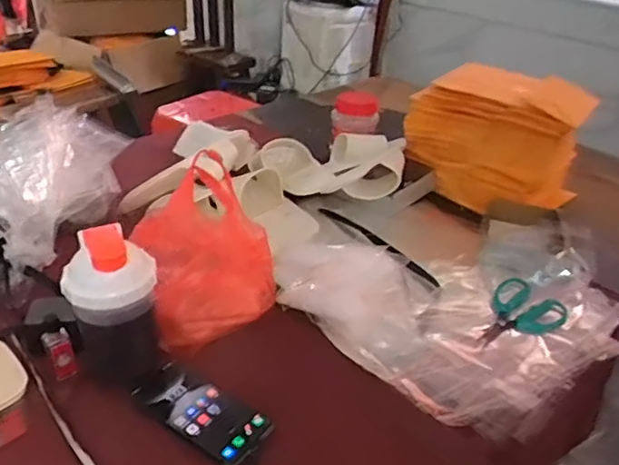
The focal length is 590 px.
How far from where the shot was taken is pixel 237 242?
802 mm

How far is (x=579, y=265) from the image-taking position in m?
0.985

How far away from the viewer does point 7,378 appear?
2.106 ft

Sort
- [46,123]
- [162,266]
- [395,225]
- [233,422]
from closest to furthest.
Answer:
[233,422] < [162,266] < [46,123] < [395,225]

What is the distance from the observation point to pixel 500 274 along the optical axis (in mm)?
990

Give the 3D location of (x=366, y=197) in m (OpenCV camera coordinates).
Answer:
(0.111, -0.068, 1.156)

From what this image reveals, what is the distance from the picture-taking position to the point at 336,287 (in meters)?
0.868

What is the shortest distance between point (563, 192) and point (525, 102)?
0.236 meters

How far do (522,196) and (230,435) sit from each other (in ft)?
2.609

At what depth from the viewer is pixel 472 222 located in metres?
1.160

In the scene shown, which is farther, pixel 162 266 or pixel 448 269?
pixel 448 269

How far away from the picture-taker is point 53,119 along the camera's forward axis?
0.969 meters

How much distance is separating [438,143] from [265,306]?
58.7 cm

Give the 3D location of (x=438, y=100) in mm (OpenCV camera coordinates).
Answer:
(265, -270, 1207)

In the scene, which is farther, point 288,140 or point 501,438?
point 288,140

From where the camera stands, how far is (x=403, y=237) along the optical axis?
117.9cm

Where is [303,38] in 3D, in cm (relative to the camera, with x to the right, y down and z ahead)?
(-2.7, -87.5, 266.2)

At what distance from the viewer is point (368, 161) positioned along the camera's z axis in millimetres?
1138

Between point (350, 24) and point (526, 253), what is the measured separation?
1.839 meters

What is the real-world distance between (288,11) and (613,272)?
6.732 feet

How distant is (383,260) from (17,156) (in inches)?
26.78

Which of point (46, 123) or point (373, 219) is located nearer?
point (46, 123)

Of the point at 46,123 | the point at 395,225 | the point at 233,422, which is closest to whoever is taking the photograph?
the point at 233,422
